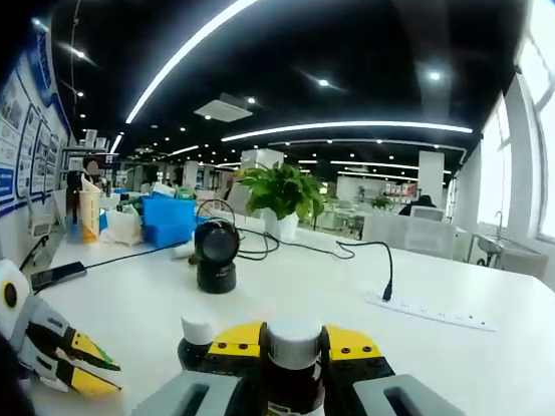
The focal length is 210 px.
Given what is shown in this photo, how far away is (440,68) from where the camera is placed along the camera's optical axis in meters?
1.637

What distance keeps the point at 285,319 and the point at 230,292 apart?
0.321 metres

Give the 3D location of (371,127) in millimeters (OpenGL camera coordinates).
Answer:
(1983, 1781, -4036)

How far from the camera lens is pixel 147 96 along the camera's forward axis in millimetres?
3078

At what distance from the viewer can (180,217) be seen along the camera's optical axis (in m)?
0.601

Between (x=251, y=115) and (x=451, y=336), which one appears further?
(x=251, y=115)

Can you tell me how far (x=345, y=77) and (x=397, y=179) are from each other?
309.2 centimetres

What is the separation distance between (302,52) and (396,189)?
3783 mm

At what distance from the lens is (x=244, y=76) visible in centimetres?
297.7

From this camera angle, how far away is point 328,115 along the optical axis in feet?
12.811

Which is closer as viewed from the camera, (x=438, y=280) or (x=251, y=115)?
(x=438, y=280)

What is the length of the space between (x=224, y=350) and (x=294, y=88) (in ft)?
12.324

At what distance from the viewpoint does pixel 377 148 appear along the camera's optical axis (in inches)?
183.93

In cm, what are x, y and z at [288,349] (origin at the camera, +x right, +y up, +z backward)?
(0.4, -6.6, -8.4)

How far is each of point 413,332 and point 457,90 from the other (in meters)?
3.388

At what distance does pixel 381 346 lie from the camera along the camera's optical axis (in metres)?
0.229

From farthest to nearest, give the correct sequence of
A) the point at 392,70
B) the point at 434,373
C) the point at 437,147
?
the point at 437,147
the point at 392,70
the point at 434,373

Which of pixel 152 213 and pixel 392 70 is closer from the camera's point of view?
pixel 152 213

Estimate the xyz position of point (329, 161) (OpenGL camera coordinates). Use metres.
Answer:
(1.255, 1.144, -5.002)

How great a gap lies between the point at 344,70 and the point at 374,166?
9.581ft

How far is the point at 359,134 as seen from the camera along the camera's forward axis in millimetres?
4473

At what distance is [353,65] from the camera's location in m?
2.281

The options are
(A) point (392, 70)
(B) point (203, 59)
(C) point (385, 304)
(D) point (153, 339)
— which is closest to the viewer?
(D) point (153, 339)
